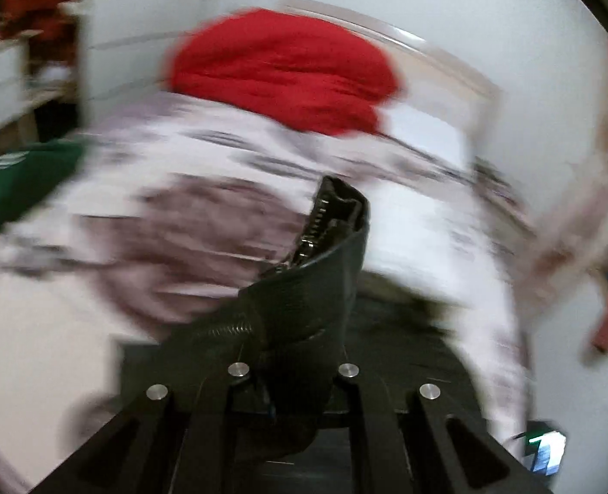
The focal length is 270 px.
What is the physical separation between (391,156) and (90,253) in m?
1.03

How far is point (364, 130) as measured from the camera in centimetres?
100.7

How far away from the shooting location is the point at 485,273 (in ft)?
2.27

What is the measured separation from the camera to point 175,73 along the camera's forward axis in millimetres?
861

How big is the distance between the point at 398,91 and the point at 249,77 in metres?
0.73

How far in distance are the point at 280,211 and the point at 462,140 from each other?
1.23 m

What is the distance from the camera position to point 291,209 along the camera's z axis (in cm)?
58.1

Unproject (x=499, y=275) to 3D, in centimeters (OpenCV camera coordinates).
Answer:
(67.1, 9.6, 72.5)

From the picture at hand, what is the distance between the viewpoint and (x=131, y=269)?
13.92 inches

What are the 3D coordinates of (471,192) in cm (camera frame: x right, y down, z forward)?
(86.0, -27.7, 114.0)

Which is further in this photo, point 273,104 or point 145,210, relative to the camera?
point 273,104

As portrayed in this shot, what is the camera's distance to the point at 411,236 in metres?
0.47

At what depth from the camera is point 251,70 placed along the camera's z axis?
85.8cm

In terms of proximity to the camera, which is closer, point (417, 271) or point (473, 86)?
point (417, 271)

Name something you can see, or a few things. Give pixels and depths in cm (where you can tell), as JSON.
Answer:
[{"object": "jacket", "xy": [315, 283]}, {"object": "green garment", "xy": [25, 184]}, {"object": "red garment", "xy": [284, 72], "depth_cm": 86.5}]

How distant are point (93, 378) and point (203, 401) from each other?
0.32 metres

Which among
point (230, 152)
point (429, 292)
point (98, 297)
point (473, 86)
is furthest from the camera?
point (473, 86)

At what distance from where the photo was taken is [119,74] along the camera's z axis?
96.3cm
